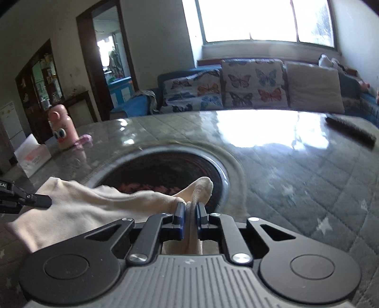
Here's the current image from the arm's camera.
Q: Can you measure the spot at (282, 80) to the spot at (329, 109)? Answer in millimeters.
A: around 533 millimeters
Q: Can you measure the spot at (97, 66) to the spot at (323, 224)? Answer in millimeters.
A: around 3031 millimeters
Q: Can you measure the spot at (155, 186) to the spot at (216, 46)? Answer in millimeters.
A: around 2444 millimeters
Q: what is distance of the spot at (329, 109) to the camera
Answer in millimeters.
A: around 1187 millimeters
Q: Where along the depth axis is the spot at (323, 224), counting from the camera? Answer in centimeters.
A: around 15.4 centimeters
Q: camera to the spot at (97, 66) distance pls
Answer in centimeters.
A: around 216.9 centimeters
